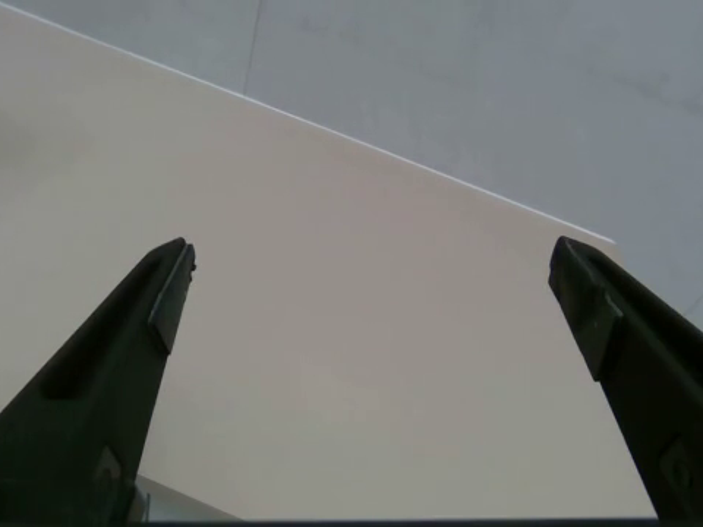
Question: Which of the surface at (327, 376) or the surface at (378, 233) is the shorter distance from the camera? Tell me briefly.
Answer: The surface at (327, 376) is closer.

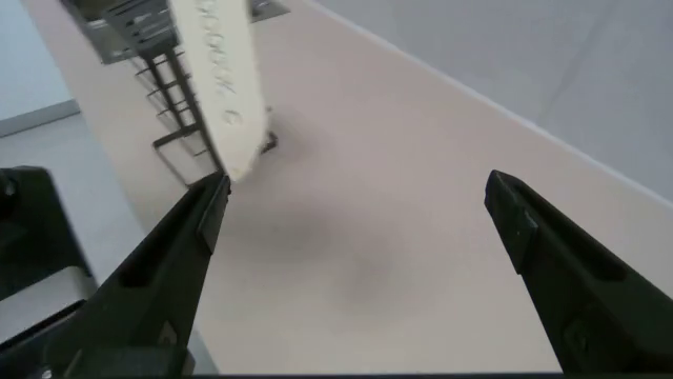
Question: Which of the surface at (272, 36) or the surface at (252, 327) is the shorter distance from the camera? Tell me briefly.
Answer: The surface at (252, 327) is closer.

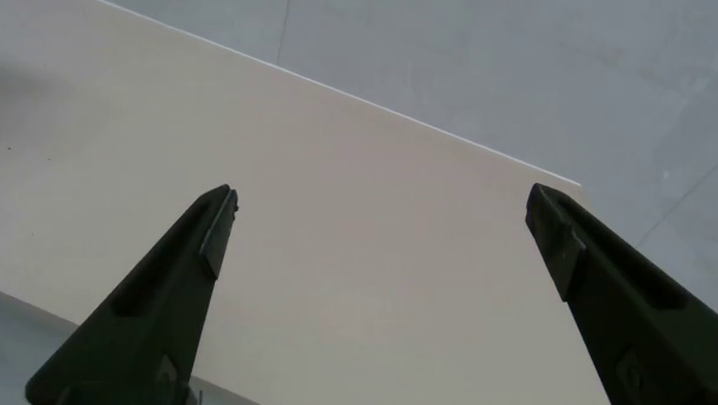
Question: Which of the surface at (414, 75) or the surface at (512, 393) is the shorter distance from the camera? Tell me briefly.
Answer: The surface at (512, 393) is closer.

